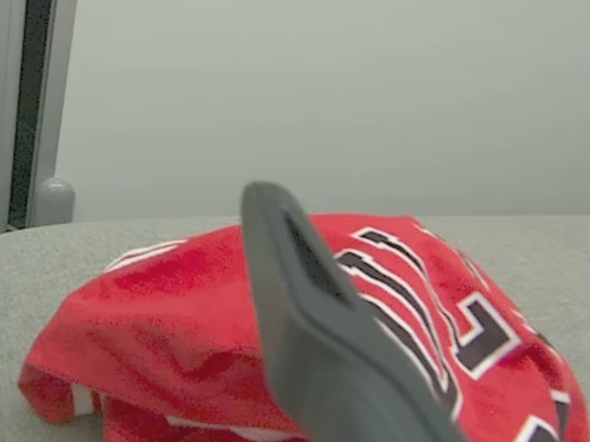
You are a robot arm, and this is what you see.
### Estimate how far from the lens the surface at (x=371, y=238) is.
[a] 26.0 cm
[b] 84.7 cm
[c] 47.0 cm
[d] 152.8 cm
a

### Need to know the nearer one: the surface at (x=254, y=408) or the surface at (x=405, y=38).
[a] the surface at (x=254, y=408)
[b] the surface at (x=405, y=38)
a

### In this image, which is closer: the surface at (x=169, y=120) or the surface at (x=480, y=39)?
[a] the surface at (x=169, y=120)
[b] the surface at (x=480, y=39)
a

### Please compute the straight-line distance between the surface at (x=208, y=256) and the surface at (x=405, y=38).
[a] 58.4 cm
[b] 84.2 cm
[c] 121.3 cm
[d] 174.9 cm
a

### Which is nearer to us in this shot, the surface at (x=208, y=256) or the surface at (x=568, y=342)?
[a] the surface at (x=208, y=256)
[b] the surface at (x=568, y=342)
a

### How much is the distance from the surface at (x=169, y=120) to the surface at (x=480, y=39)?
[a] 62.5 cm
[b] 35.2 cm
b

